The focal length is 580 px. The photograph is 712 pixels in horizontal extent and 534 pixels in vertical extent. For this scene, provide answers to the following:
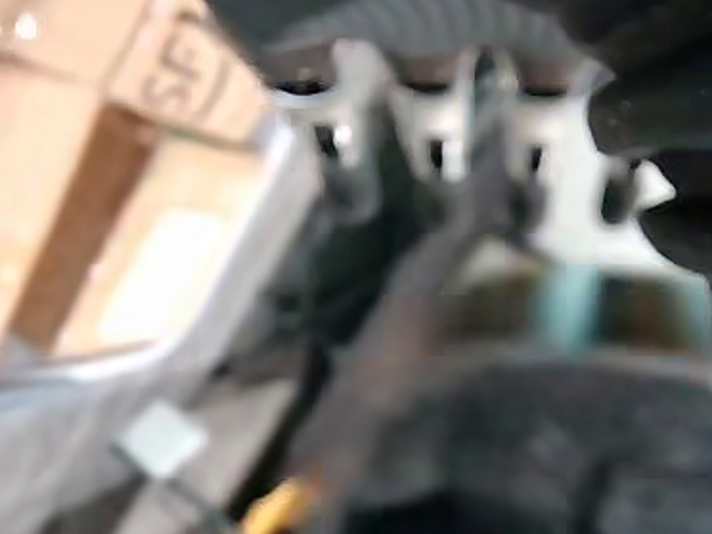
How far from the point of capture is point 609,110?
67 mm

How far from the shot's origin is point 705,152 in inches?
2.48

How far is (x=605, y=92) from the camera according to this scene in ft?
0.227

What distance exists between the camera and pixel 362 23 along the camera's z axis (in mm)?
91

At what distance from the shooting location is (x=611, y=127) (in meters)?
0.067

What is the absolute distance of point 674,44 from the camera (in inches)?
2.29

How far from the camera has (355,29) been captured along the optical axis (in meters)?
0.093

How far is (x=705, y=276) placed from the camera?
66mm
